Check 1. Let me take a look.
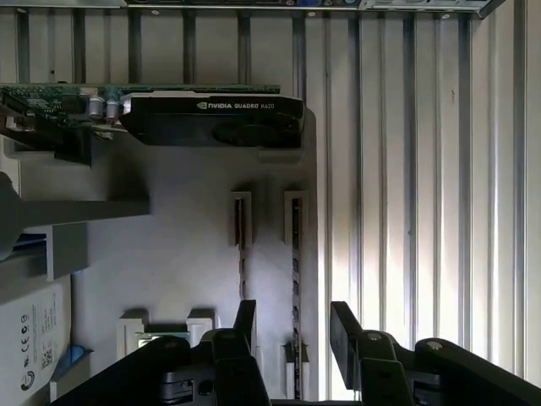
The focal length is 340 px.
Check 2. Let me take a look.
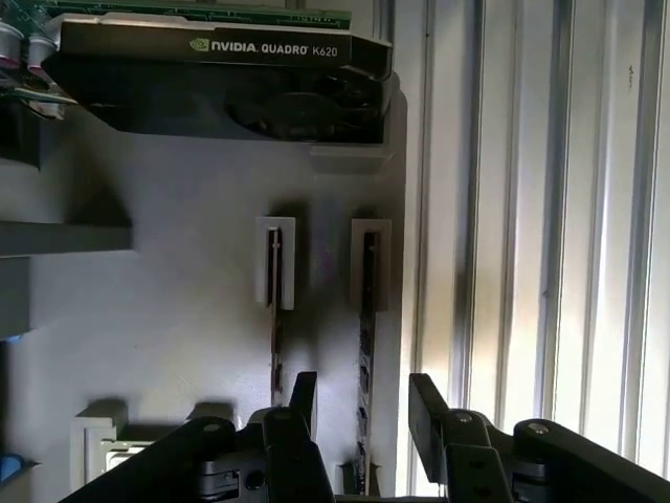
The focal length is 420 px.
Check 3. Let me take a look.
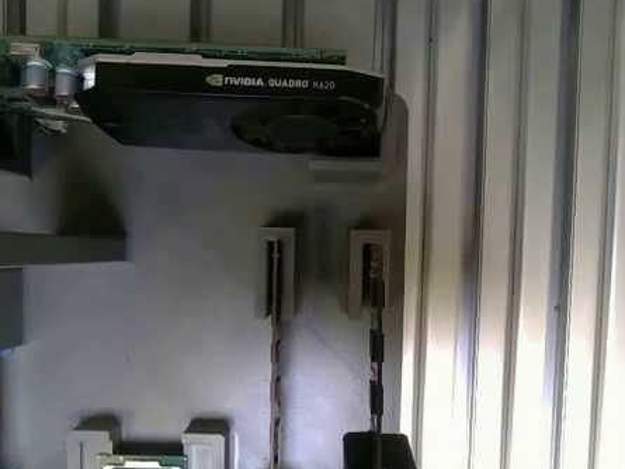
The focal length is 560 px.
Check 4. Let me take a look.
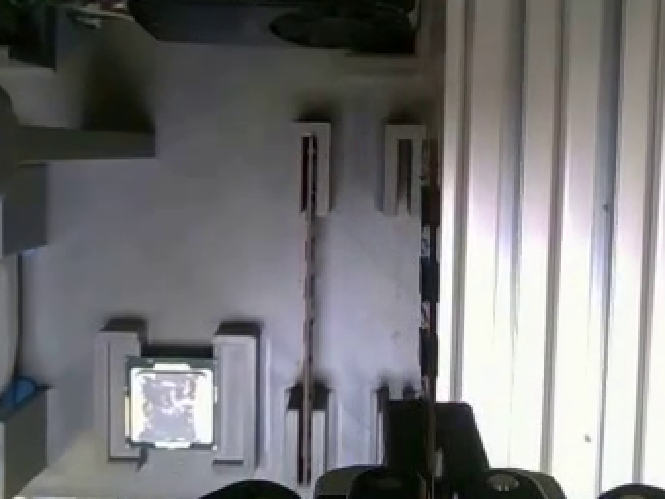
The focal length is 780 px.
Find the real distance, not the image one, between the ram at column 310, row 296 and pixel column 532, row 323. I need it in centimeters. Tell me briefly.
9.3 centimeters
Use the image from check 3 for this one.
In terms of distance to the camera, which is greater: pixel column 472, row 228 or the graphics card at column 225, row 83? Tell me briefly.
pixel column 472, row 228
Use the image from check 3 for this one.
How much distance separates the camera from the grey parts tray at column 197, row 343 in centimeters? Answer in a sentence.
The camera is 23.2 centimeters from the grey parts tray at column 197, row 343.
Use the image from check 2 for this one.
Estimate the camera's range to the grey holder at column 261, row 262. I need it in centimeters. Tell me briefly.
Estimated at 15.5 centimeters.
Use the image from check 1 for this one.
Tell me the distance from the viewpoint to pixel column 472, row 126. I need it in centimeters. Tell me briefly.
Around 23.7 centimeters.
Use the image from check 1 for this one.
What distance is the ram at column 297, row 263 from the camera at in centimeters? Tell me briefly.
Estimated at 22.8 centimeters.
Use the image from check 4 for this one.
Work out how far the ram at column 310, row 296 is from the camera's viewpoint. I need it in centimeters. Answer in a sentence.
The ram at column 310, row 296 sits about 31.4 centimeters away.
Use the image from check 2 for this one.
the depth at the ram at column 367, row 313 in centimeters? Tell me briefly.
Approximately 16.7 centimeters.
